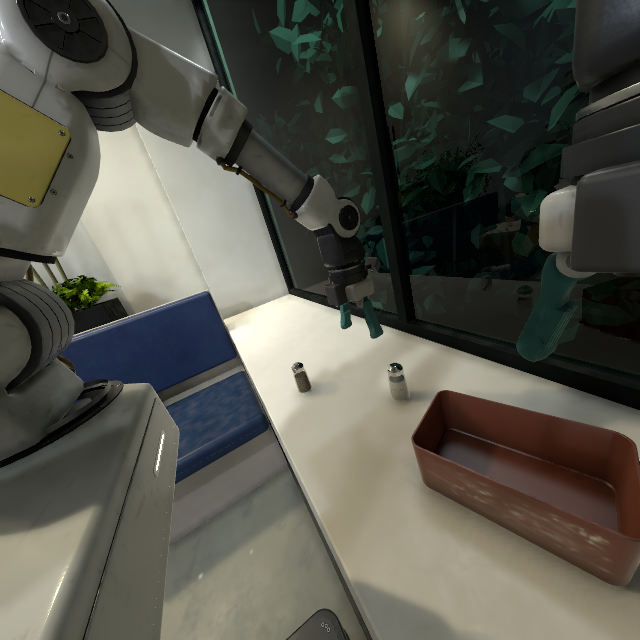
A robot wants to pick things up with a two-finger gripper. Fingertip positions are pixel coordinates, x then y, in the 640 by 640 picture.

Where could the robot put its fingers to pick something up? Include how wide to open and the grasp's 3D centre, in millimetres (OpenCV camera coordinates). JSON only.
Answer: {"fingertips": [[287, 380], [312, 368]], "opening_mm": 75, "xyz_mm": [-53, 145, 658]}

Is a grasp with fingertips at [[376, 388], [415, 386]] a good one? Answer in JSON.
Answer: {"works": false, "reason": "misses"}

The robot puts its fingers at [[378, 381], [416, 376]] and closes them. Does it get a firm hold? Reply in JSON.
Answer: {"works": true}

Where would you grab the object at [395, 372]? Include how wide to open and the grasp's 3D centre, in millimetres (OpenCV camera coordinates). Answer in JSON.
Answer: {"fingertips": [[384, 372], [409, 382]], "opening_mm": 67, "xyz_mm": [168, 125, 538]}

